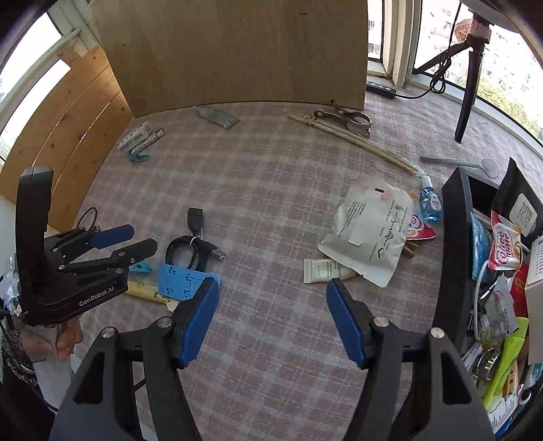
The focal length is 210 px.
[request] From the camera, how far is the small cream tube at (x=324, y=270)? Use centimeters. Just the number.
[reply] 18.6
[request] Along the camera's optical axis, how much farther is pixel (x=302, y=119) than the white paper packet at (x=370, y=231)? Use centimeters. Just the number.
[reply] 9.5
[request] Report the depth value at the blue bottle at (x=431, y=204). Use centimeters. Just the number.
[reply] 17.3
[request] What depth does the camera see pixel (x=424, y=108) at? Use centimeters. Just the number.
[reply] 24.1
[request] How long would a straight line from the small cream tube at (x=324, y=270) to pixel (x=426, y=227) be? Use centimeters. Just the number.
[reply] 12.3
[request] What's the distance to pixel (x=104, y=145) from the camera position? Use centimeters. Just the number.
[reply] 36.2
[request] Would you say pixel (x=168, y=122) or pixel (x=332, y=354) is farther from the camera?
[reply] pixel (x=168, y=122)
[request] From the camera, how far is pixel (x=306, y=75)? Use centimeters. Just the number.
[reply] 24.1
